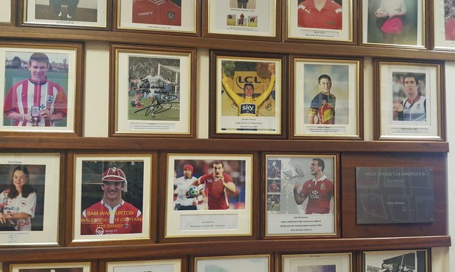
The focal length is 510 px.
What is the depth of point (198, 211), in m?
2.25
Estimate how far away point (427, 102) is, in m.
2.41
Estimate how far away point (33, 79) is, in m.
2.18
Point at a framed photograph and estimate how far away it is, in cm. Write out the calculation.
Position in the image: (152, 92)
Endpoints: (143, 46), (162, 136)
Apparent span = sqrt((162 - 143)^2 + (136 - 46)^2) = 92 px
True span ≈ 40.0 cm
Depth = focal length * true span / apparent span = 510 * 40.0 / 92 = 221.7 cm
